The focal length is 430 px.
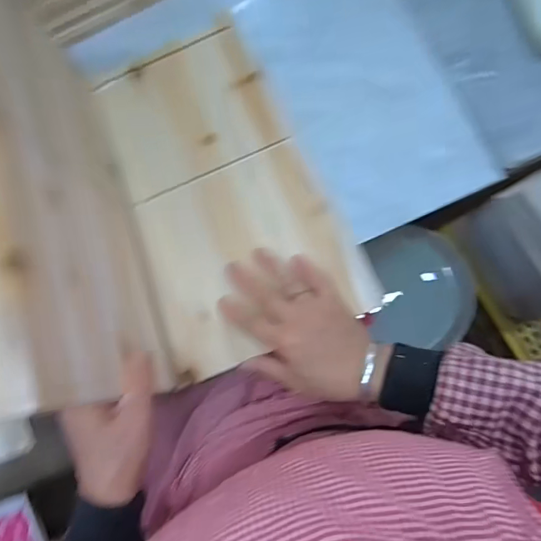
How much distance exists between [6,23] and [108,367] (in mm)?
278

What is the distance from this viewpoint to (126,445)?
310mm

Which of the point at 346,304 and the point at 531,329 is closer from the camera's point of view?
the point at 346,304

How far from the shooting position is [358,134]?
0.49 m

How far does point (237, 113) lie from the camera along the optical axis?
1.562 ft

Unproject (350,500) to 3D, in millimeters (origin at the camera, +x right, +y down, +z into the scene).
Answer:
(41, 119, 210)

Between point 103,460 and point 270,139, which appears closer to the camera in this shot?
point 103,460

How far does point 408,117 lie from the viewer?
1.583 feet

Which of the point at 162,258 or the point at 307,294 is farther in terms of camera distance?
the point at 162,258

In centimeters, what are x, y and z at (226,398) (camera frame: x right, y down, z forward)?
(-5.6, 16.1, 51.8)

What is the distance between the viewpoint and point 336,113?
0.50 m

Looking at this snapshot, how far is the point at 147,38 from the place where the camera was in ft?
1.71

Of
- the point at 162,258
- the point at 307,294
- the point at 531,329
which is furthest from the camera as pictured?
the point at 531,329

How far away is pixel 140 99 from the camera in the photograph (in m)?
0.48

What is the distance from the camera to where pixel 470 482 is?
213 millimetres

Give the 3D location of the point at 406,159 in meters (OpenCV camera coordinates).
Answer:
(0.148, -0.118, 0.474)

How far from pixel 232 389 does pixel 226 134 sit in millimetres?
299

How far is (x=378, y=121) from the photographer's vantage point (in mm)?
491

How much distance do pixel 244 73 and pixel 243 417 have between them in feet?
1.29

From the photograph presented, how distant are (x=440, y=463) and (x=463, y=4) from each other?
0.48 m

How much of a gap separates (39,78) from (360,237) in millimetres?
326

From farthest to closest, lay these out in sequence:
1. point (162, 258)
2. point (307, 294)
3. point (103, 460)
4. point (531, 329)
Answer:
point (531, 329)
point (162, 258)
point (307, 294)
point (103, 460)

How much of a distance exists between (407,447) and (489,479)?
4.6cm
